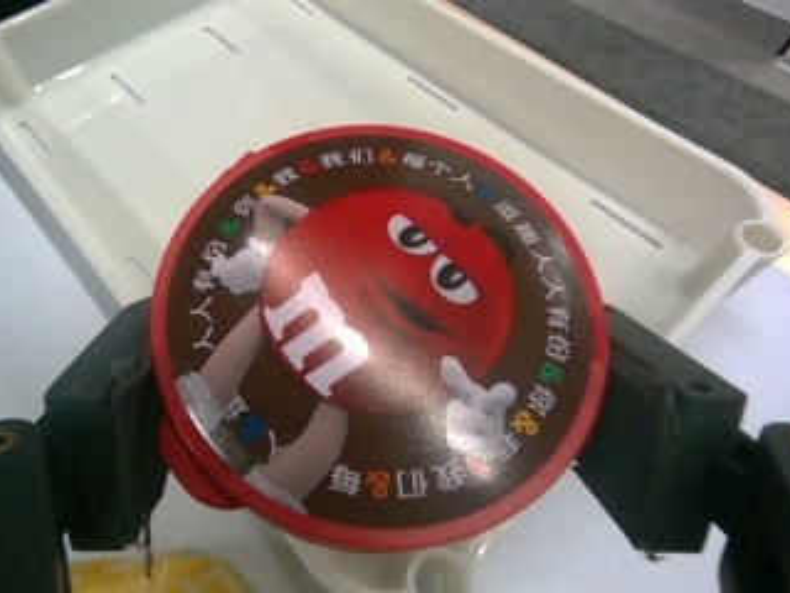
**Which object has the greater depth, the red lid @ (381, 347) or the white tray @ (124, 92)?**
the white tray

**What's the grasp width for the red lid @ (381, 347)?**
~65 millimeters

